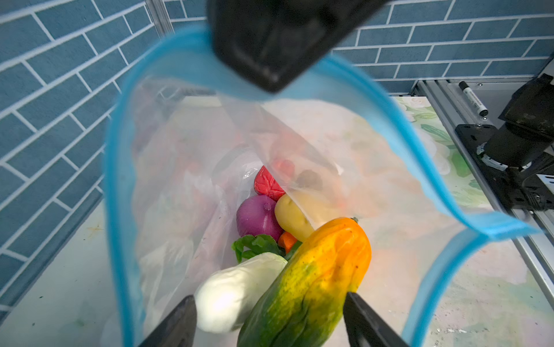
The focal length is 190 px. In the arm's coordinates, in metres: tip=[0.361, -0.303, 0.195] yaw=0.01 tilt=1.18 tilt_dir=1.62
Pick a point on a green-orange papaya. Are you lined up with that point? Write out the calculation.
Green-orange papaya: at (314, 276)
Where the gripper would land if it went straight down: (267, 302)
Offset right in the picture: about 0.023 m
Offset up in the picture: about 0.007 m
Picture right, in the arm's axes = (cos(yaw), sin(yaw)) = (cos(0.01), sin(0.01)) = (1.000, 0.010)
Picture up, in the arm's axes = (-sin(yaw), cos(yaw)) = (-0.010, 1.000)
Move = offset right * picture right + offset up * picture up = 0.023 * (1.000, 0.010) + 0.007 * (-0.010, 1.000) = (0.023, 0.007) m
New position = tip + move = (0.361, -0.303) + (0.023, 0.007) = (0.384, -0.296) m
Length of the move = sqrt(0.023^2 + 0.007^2) = 0.024 m
Lined up (within 0.02 m)? 0.024 >= 0.02, so no
